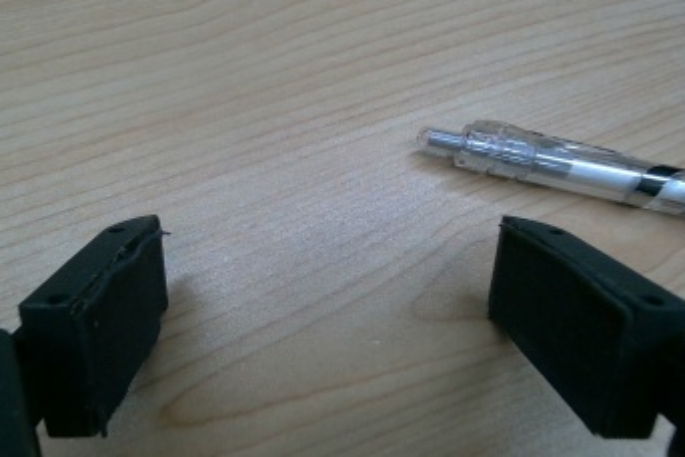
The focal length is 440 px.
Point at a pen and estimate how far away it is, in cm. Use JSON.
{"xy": [503, 151], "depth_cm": 11.6}
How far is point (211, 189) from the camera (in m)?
0.12
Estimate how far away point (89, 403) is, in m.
0.06
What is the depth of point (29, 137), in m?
0.13
